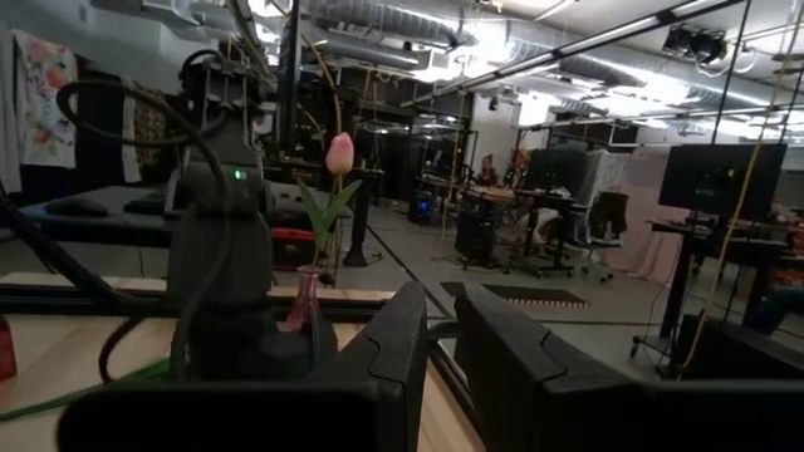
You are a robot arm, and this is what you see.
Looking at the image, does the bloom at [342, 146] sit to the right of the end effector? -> No
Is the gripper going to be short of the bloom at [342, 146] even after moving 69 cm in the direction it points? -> No
